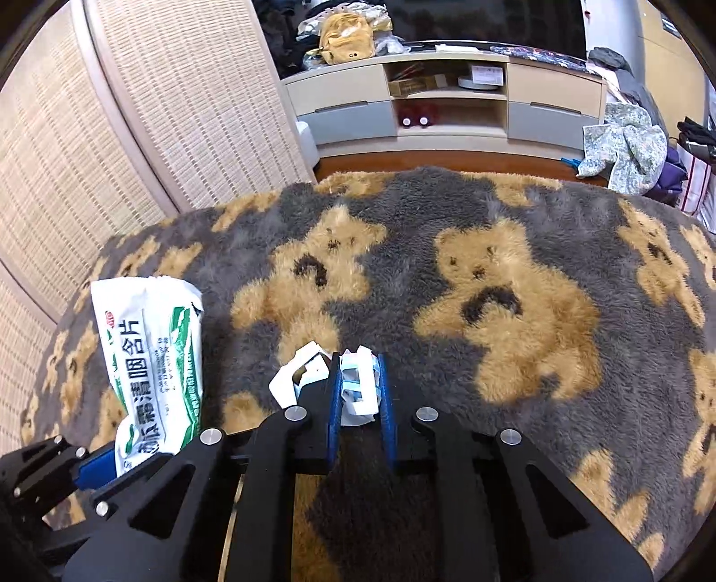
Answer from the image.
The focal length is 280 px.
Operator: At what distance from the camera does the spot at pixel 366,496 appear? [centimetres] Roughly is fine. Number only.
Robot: 10
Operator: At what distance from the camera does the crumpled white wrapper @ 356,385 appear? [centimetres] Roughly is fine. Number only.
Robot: 11
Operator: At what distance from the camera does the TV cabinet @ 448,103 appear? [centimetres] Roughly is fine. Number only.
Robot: 98
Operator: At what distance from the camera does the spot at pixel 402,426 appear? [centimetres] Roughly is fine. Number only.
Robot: 7
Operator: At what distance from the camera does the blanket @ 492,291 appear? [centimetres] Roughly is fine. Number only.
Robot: 14
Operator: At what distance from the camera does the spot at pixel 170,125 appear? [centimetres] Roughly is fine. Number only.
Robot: 41
